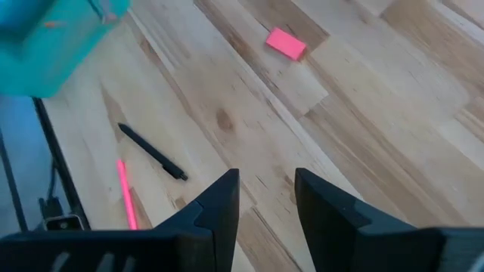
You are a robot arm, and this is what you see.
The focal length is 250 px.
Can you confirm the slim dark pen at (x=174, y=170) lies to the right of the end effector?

Nope.

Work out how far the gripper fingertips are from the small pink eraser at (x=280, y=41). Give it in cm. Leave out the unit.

21.7

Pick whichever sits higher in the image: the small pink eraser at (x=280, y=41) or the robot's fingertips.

The small pink eraser at (x=280, y=41).

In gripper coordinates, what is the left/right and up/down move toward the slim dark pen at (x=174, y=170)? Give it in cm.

left 10.1, down 8.9

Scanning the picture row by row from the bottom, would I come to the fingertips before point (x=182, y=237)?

Nope.

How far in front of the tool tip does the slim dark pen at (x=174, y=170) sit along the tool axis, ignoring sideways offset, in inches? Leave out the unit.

6.8

